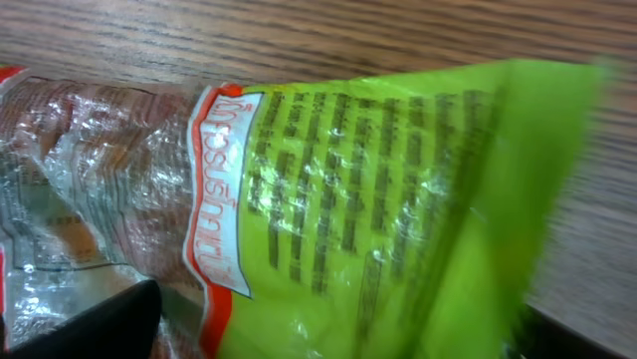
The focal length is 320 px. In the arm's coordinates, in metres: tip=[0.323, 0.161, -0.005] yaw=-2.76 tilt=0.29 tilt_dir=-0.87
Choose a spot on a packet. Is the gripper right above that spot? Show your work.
Packet: at (325, 208)
Spot straight below the gripper: (314, 297)
Offset right in the picture ≈ 0.004 m
Offset up in the picture ≈ 0.030 m
Picture right, in the arm's axes = (cos(yaw), sin(yaw)) = (cos(-2.76), sin(-2.76)) = (-0.928, -0.372)
Picture up, in the arm's axes = (-sin(yaw), cos(yaw)) = (0.372, -0.928)
Move = offset right × picture right + offset up × picture up = 0.004 × (-0.928, -0.372) + 0.030 × (0.372, -0.928) = (0.007, -0.029) m
Target = tip + move = (0.323, 0.161) + (0.007, -0.029) = (0.330, 0.132) m
Length of the move = √(0.007² + (-0.029)²) = 0.030 m
Lined up (within 0.02 m)? 0.030 ≥ 0.02, so no
